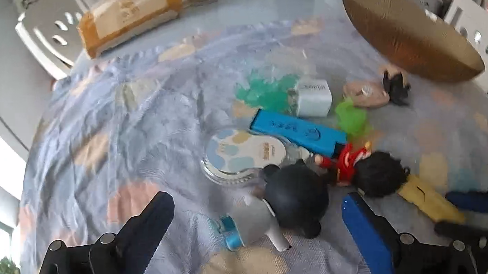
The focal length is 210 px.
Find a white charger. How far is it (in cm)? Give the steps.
Position in the image: (312, 102)
Opposite edges: (295, 96), (332, 96)
Size in pixels = 332 - 295 = 37 px
Physical size ~ 3.1 cm
Depth = focal length * physical size / size in pixels = 210 * 3.1 / 37 = 17.6 cm
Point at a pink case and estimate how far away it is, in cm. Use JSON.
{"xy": [364, 93], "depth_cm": 19.5}
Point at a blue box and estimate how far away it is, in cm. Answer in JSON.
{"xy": [297, 131], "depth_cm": 16.3}
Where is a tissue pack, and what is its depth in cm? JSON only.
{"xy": [131, 14], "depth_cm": 27.1}
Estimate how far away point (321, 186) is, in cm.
11.8
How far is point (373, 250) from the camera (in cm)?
6.8
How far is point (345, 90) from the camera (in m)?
0.198
